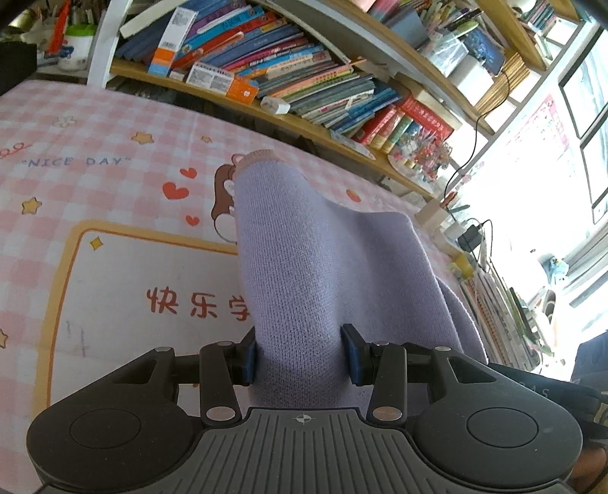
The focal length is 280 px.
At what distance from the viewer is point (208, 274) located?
0.861ft

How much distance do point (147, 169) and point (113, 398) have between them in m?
0.328

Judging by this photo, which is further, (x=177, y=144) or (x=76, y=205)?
(x=177, y=144)

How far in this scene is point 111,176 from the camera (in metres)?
0.267

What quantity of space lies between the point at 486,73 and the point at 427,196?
16.45 inches

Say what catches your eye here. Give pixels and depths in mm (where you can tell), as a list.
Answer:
- lavender knit sweater (315, 258)
- pink checked table mat (95, 151): 272 mm
- wooden bookshelf (289, 75): 534 mm
- bright window (579, 95)

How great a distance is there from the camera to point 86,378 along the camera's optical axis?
14.5cm

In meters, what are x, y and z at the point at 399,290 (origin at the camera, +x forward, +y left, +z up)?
(0.187, -0.065, -0.019)

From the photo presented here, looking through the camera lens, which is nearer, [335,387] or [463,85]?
[335,387]

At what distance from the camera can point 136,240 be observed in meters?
0.240

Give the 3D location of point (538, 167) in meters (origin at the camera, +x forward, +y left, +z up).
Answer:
(1.264, -1.466, 0.596)

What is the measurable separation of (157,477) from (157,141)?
42.5 centimetres

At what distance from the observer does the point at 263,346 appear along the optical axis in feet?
0.381

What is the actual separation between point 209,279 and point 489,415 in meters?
0.249

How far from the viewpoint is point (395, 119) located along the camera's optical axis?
0.699 metres

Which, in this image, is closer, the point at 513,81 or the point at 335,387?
the point at 335,387

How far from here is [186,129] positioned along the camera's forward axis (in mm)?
409

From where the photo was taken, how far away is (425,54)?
0.436 m
